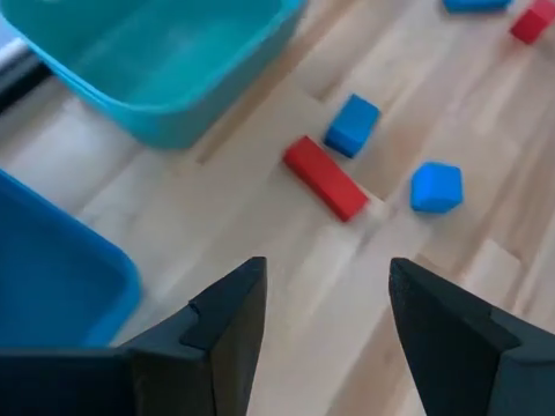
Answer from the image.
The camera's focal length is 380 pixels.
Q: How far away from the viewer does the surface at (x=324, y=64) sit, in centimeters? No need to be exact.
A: 34 cm.
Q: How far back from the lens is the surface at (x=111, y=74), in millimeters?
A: 312 mm.
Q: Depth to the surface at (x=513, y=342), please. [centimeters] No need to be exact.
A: 6 cm.
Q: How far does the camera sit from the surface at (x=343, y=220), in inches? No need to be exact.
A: 11 in.
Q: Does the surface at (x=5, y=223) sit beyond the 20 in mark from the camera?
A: No.
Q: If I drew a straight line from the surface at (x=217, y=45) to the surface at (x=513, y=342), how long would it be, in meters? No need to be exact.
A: 0.33 m.
